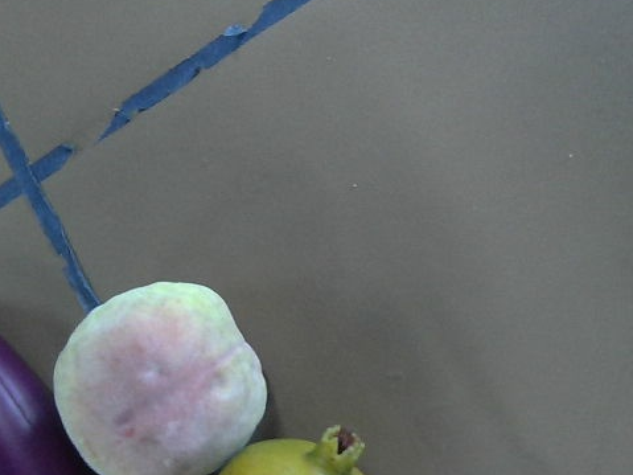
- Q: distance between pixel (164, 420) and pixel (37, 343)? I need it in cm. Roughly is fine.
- 12 cm
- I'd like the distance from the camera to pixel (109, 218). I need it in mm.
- 288 mm
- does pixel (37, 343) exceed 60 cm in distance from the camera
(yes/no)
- no
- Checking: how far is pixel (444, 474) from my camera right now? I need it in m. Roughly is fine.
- 0.25 m
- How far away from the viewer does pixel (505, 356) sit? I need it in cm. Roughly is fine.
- 25 cm
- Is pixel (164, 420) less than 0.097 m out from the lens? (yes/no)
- no
